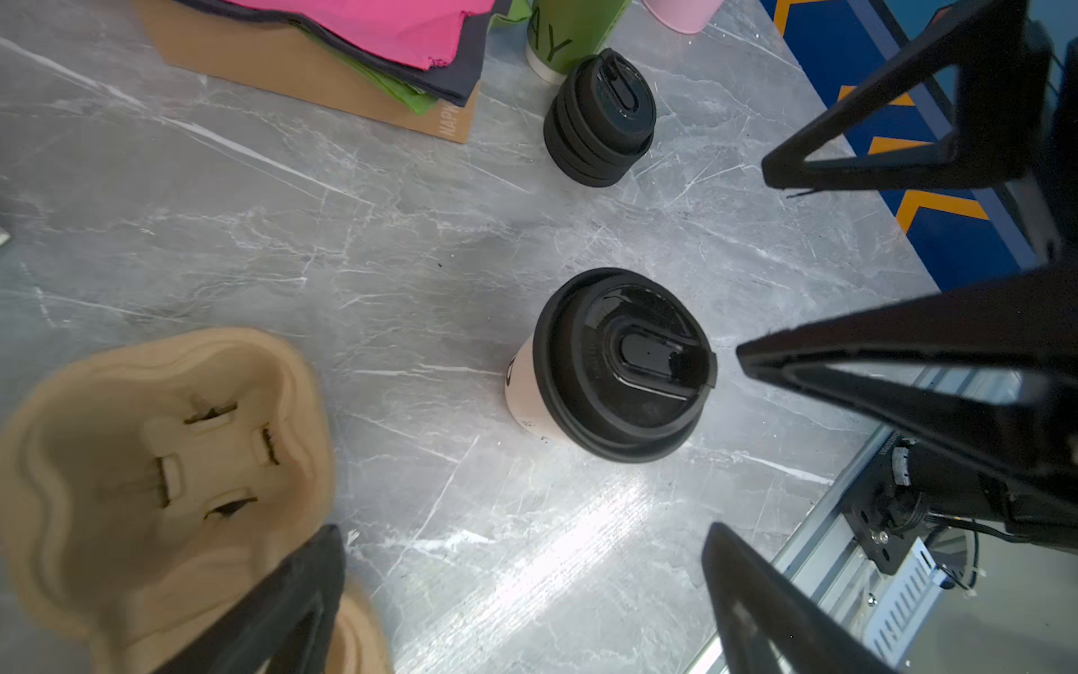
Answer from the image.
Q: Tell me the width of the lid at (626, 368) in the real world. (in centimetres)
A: 8.0 cm
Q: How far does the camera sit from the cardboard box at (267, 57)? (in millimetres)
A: 245 mm
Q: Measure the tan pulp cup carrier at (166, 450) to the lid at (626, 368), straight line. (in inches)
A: 8.9 in
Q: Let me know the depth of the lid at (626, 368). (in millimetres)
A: 167 mm
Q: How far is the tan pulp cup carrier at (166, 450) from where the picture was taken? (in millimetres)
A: 187 mm
